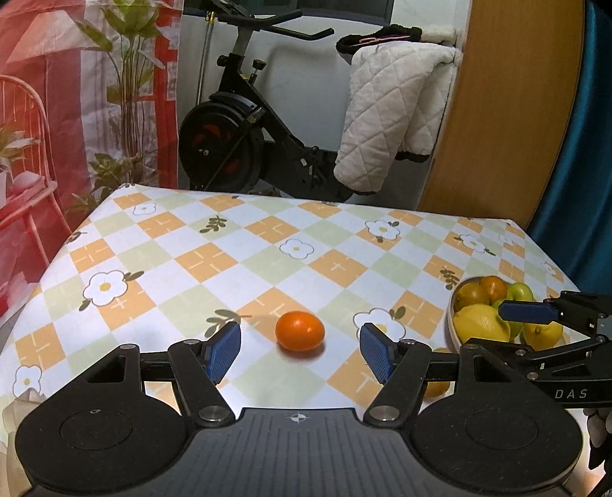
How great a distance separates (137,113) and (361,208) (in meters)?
0.749

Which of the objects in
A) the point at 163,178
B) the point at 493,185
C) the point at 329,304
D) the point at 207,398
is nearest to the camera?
the point at 207,398

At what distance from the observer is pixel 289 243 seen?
374 mm

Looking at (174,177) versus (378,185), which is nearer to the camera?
(378,185)

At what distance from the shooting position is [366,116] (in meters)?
0.751

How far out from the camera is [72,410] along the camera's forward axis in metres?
0.045

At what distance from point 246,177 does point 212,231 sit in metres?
0.891

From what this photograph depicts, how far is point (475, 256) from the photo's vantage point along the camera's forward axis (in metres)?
0.422

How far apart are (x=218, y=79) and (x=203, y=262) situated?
1.328 meters

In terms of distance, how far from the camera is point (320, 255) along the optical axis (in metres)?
0.364

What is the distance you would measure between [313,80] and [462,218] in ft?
3.214

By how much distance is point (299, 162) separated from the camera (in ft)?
2.983

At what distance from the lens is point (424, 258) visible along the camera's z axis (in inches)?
15.49

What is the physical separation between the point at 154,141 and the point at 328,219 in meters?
0.743

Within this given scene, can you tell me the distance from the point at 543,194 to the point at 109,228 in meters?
0.922

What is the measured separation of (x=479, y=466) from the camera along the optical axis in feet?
0.113

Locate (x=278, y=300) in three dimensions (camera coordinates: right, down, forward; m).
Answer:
(-0.028, 0.053, 0.291)

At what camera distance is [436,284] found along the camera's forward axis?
34.9 centimetres

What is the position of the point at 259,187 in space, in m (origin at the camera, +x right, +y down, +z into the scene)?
(-0.223, -0.298, 1.380)

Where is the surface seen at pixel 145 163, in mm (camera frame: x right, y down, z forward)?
(-534, -291, 836)

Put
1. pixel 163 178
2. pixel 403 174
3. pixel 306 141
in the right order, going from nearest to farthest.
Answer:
pixel 163 178
pixel 403 174
pixel 306 141
